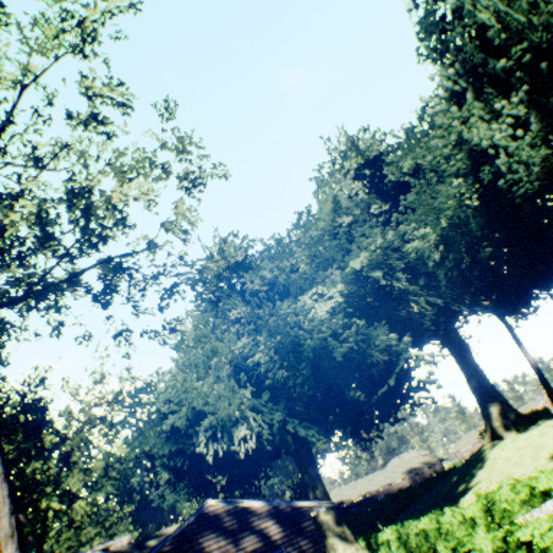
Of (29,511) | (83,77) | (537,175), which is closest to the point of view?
(83,77)

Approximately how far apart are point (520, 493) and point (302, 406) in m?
16.0

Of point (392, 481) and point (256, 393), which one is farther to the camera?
point (392, 481)

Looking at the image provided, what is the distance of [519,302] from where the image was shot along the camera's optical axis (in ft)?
120

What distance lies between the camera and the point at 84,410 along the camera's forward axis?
137 ft

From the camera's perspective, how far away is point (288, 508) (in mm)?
23495

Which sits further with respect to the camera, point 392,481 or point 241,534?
point 392,481

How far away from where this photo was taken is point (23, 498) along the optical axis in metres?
36.1

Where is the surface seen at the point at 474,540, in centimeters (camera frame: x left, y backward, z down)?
(-616, -1449, 827)

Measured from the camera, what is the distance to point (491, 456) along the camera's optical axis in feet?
119

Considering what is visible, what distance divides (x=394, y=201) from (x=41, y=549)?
4066 centimetres

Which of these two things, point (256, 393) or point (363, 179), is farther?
point (363, 179)

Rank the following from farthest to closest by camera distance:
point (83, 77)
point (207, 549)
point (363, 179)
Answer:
point (363, 179) > point (207, 549) > point (83, 77)

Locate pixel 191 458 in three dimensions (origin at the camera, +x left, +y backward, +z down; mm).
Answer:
(6384, -33824, 13550)

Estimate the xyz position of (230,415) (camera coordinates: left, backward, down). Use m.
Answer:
(3.12, -30.46, 9.24)

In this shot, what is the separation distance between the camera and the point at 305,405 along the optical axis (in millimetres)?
31862

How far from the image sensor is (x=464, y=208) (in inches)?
1212

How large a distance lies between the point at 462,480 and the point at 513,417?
21.6ft

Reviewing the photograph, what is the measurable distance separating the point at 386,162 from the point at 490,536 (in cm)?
3336

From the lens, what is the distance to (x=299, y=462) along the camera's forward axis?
35.0 metres

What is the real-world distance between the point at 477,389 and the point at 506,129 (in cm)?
2751

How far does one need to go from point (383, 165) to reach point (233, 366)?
23.6 meters

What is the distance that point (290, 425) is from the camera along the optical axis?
2914 cm
